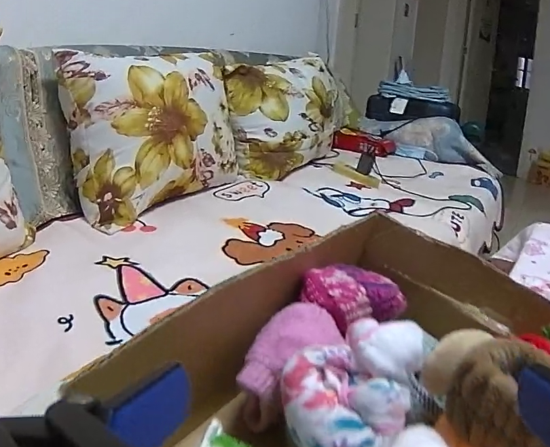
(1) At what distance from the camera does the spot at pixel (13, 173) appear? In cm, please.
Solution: 91.5
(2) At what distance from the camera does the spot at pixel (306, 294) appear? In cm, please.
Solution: 31.4
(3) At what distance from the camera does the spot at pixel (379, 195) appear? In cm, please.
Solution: 143.2
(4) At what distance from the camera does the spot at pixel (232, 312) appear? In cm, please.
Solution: 27.0
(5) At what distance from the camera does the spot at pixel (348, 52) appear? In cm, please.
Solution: 294.9
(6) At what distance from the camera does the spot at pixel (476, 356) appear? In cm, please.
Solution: 24.6
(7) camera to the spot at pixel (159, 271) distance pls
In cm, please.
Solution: 83.2
